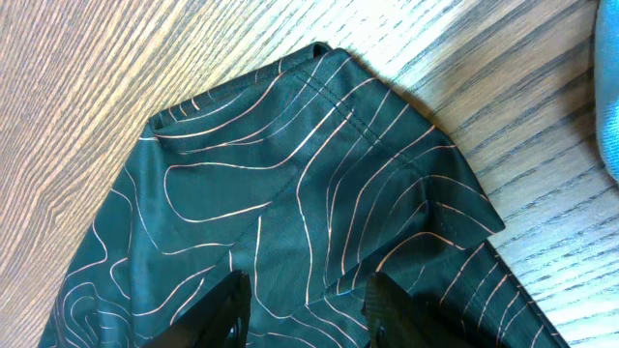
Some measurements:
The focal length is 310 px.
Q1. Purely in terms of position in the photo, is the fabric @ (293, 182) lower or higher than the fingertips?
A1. higher

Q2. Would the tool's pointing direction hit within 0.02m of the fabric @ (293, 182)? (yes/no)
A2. yes

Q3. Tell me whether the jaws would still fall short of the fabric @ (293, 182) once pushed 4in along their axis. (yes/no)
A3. no

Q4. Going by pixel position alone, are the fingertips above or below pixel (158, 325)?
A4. above

